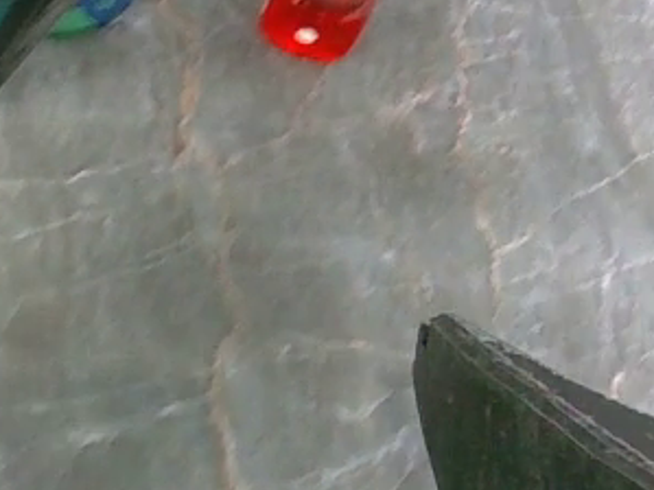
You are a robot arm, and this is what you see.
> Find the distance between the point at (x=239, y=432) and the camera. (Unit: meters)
The point at (x=239, y=432) lies at roughly 0.161 meters from the camera.
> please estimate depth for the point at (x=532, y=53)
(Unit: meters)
From where the picture was taken, the point at (x=532, y=53) is about 0.200 meters away.
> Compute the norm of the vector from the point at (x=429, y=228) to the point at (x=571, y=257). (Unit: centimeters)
Going straight from the point at (x=429, y=228) to the point at (x=571, y=257) covers 2.9 centimeters.
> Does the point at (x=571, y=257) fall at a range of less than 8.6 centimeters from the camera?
nope
